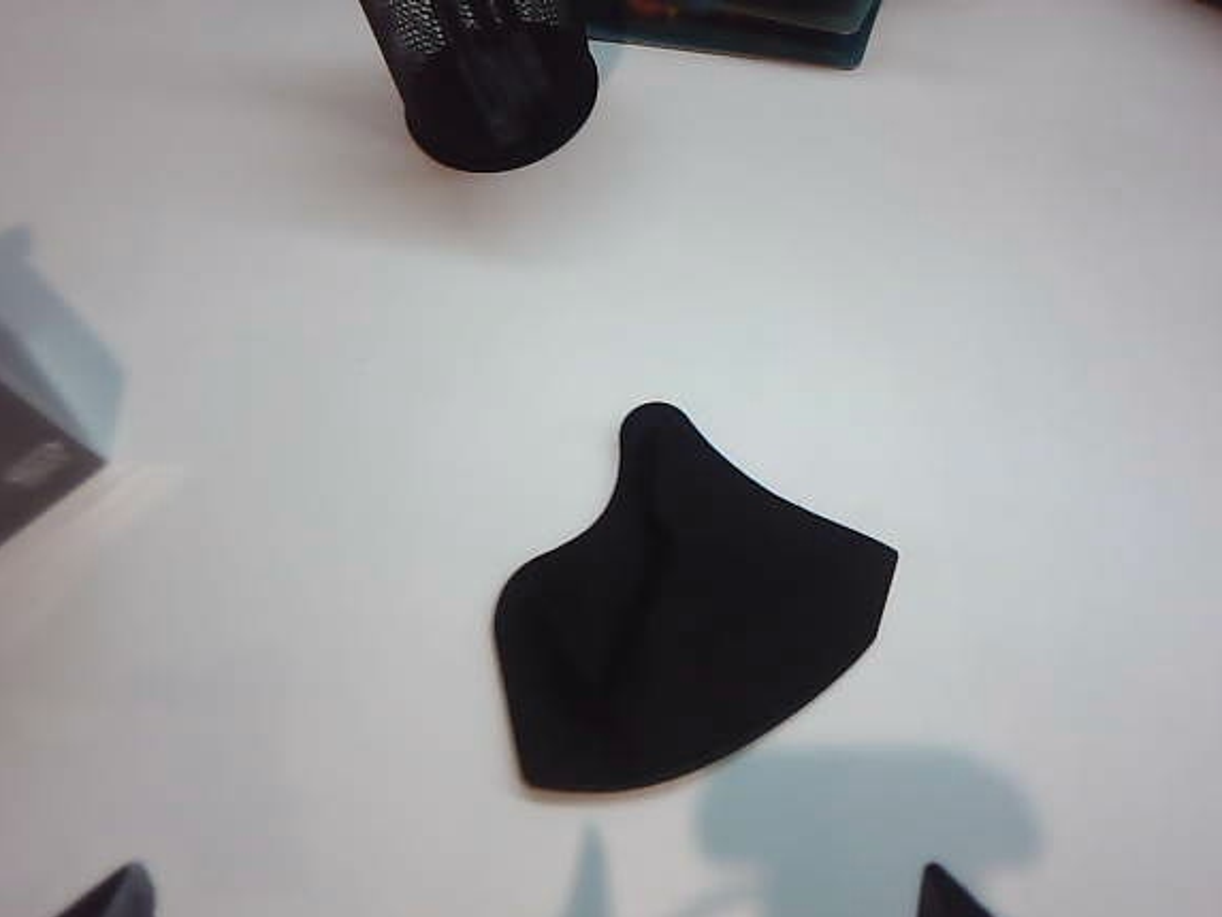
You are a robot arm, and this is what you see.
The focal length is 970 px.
- Jaw opening for the flat black fabric mask seen at (685, 606)? Roughly is fine.
- I'd put it at 91 mm.
